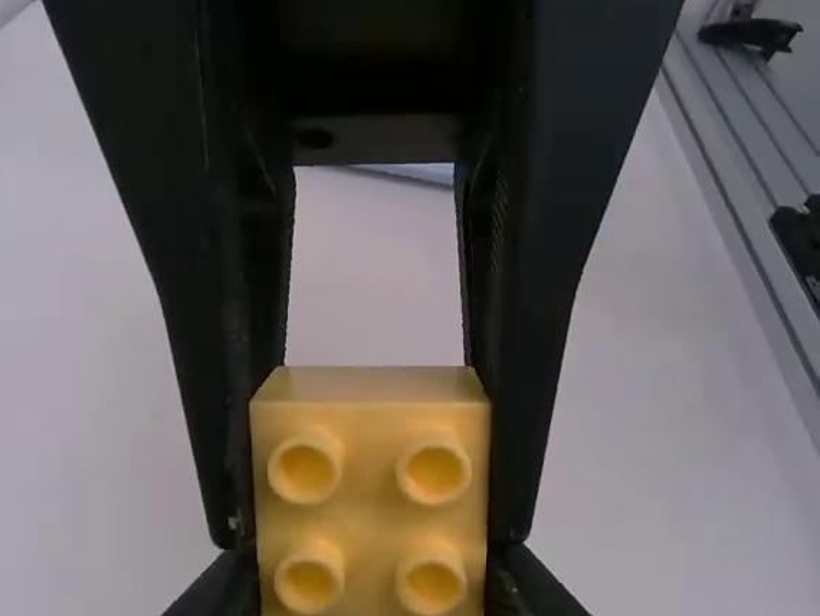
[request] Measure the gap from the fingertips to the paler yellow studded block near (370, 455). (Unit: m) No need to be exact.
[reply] 0.03
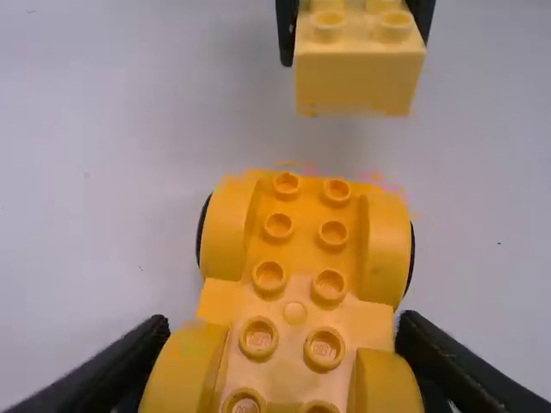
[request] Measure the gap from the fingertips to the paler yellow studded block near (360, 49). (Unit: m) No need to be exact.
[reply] 0.08
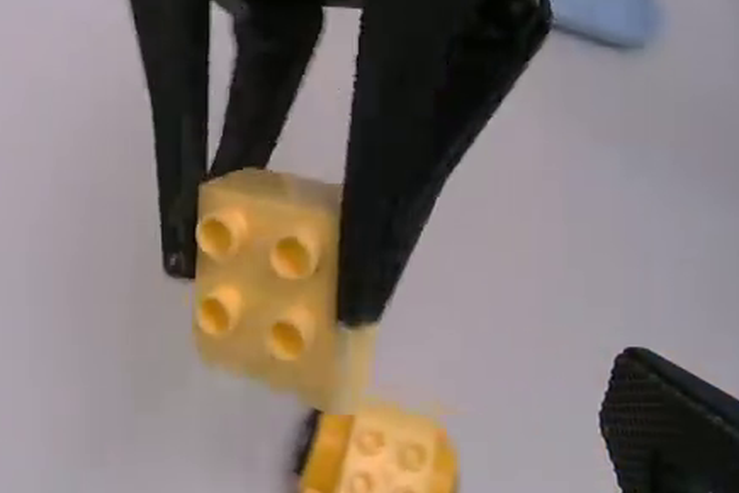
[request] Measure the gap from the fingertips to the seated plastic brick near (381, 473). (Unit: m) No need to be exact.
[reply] 0.17
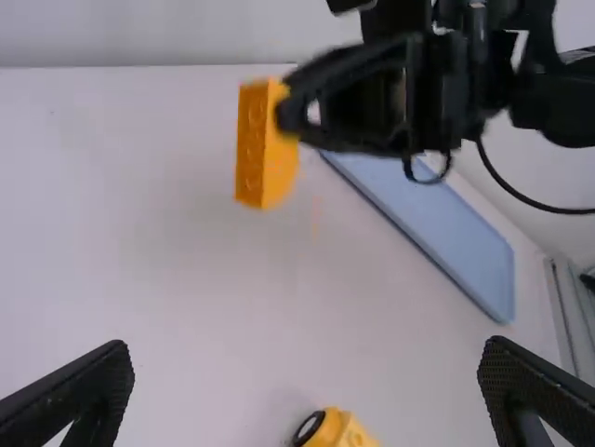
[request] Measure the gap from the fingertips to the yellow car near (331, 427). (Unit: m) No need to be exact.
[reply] 0.16
